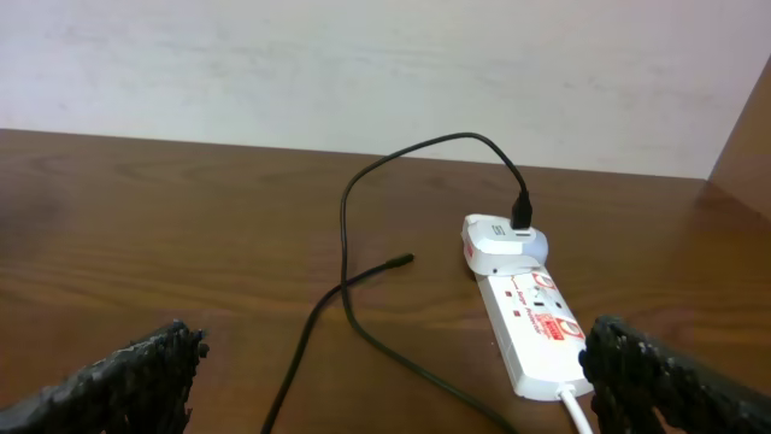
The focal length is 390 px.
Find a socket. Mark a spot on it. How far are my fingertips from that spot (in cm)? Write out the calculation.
Where the fingertips would meet: pixel (380, 358), depth ≈ 9.5 cm
Socket: pixel (529, 320), depth ≈ 30.1 cm
Forward = object depth - fingertip depth = 30.1 - 9.5 = 20.6 cm
Right of the fingertips ≈ 11.4 cm
Down from the fingertips ≈ 4.6 cm
Distance = √(forward² + right² + down²) = √(20.6² + 11.4² + 4.6²) = 24.0 cm
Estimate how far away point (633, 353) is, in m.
0.08
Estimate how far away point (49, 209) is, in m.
0.44
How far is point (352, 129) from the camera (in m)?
0.60
